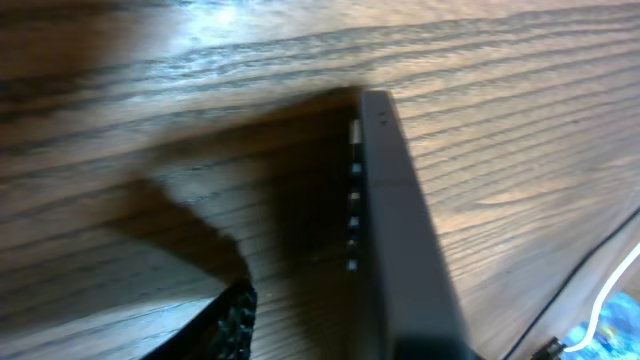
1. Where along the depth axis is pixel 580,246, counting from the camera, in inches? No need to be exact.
13 inches
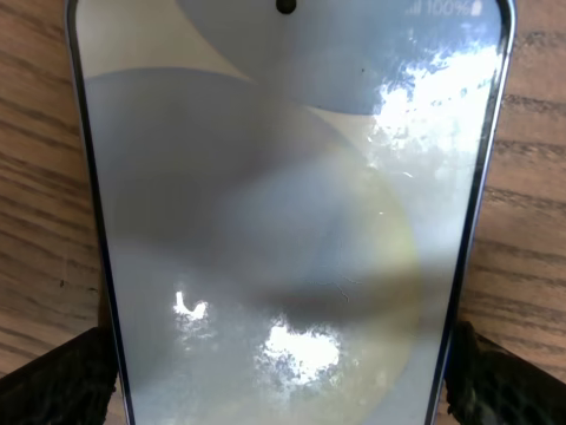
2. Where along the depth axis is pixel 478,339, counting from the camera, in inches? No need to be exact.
3 inches
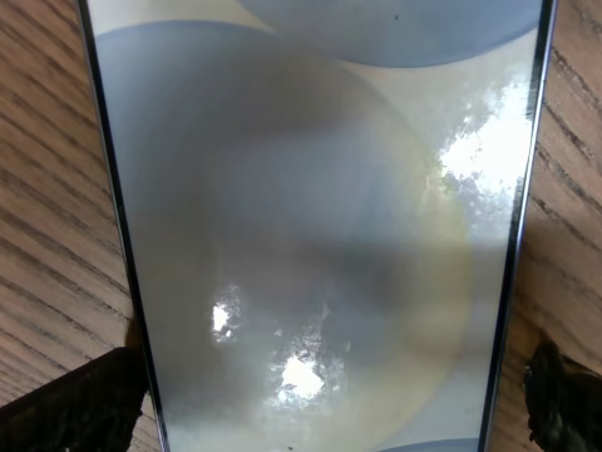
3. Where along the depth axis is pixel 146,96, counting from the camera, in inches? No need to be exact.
3 inches
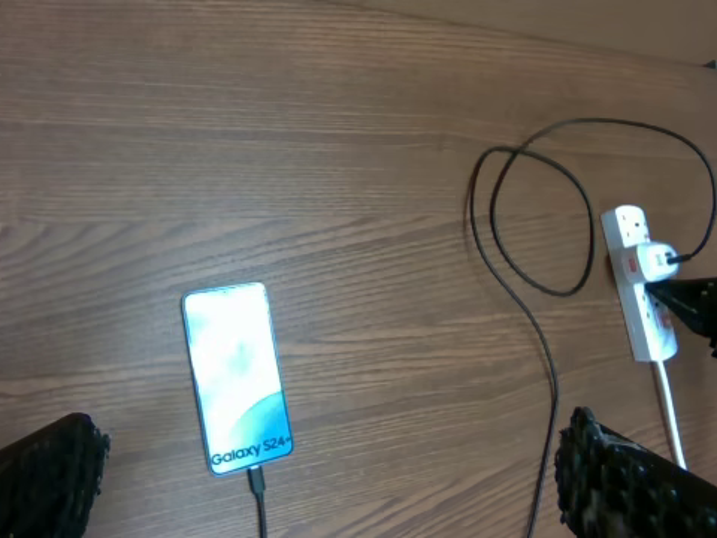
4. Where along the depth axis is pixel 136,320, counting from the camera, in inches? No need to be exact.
16 inches
